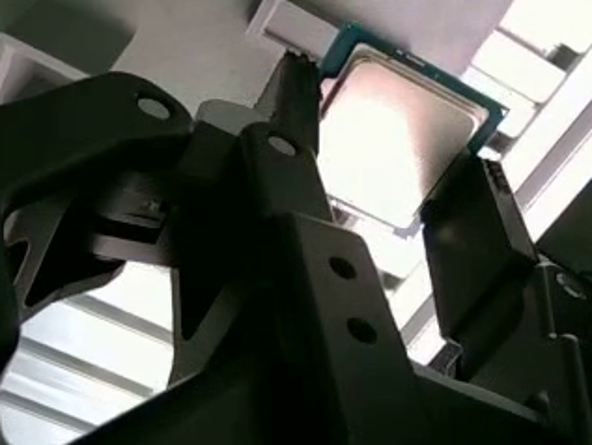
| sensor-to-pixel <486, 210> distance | 14cm |
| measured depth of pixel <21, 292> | 10cm |
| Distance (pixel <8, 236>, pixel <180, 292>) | 3cm |
